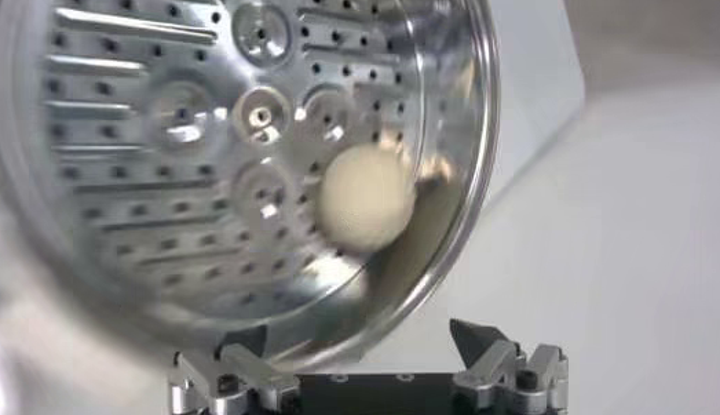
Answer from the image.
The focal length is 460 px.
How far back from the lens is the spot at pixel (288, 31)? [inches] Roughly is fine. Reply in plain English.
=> About 12 in from the camera.
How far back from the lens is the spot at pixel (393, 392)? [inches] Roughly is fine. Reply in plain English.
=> About 6 in from the camera.
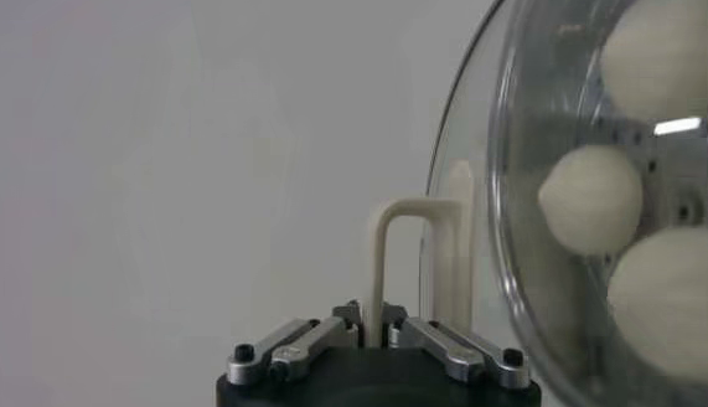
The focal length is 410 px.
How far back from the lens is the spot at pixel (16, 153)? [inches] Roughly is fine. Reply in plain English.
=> About 20 in from the camera.
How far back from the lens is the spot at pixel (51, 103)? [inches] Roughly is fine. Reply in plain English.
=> About 20 in from the camera.
